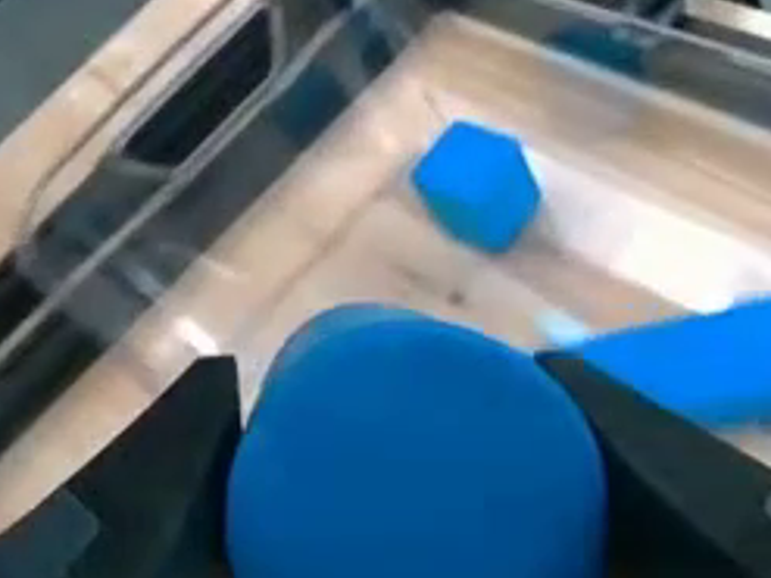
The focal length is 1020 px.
<question>Is the small blue cube located at [476, 176] thinner than 8 cm across?</question>
<answer>yes</answer>
<question>Given that the blue block located at [731, 367] won't move, must the small blue cube located at [476, 176] go left or right to reach it?</question>
<answer>right</answer>
<question>Tell me whether the small blue cube located at [476, 176] needs to go down or up in the image to reach the blue block located at [731, 367].</question>
<answer>down</answer>
